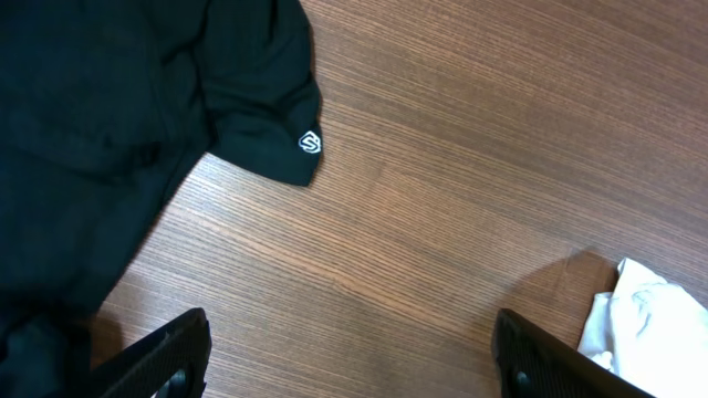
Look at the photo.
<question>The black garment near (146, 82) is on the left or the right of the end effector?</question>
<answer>left</answer>
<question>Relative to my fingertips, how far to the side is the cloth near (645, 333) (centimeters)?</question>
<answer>right by 22.7 cm</answer>
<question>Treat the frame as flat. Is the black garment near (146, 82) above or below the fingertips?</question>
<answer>above</answer>
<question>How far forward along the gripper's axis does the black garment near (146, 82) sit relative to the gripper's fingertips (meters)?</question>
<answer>0.167 m</answer>
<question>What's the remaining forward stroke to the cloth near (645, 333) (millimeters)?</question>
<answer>132 mm</answer>
